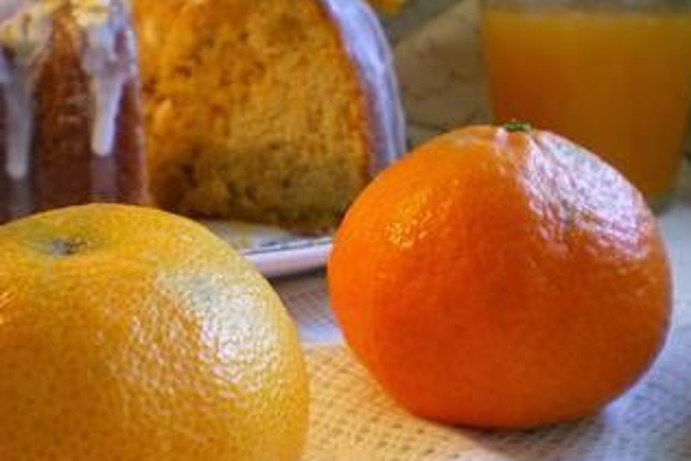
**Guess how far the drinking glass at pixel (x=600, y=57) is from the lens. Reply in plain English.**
The drinking glass at pixel (x=600, y=57) sits 0.528m from the camera.

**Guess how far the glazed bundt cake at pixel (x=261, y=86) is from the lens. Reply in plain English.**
The glazed bundt cake at pixel (x=261, y=86) sits 0.515m from the camera.

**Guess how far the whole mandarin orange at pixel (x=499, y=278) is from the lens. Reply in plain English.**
The whole mandarin orange at pixel (x=499, y=278) sits 0.358m from the camera.

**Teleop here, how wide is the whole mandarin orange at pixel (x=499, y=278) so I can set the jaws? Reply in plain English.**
To fit around the whole mandarin orange at pixel (x=499, y=278), the fingers should spread 0.073m.

